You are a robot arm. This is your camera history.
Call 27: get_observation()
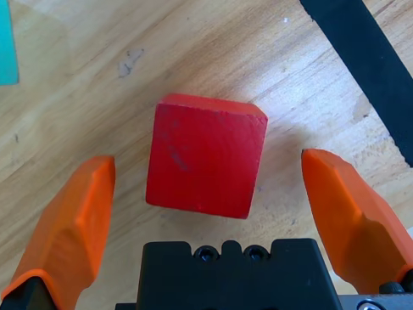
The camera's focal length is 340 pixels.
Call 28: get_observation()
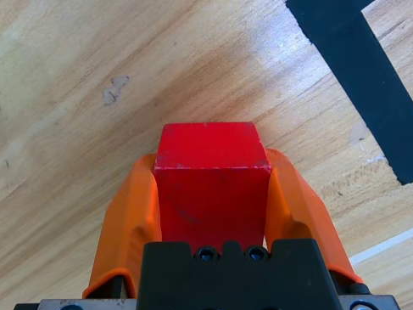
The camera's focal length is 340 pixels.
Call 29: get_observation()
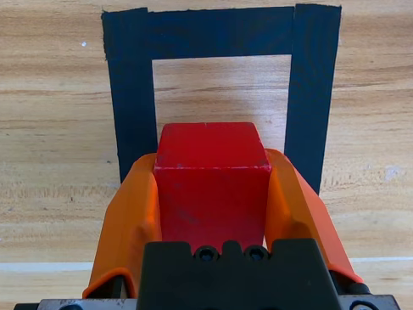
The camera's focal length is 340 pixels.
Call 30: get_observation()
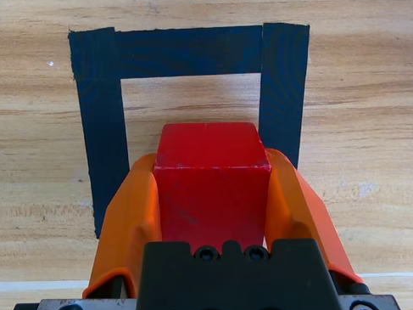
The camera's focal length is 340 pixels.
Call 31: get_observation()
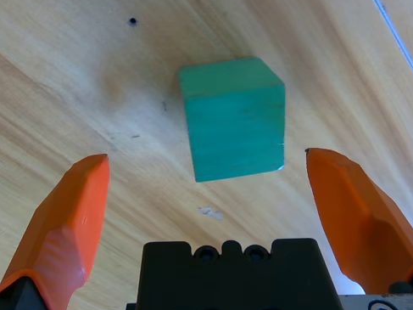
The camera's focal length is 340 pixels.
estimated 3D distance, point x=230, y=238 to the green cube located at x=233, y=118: 5 inches.
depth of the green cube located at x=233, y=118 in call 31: 5 inches.
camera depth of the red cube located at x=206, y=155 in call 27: 5 inches.
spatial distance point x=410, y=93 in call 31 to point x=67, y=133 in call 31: 7 inches.
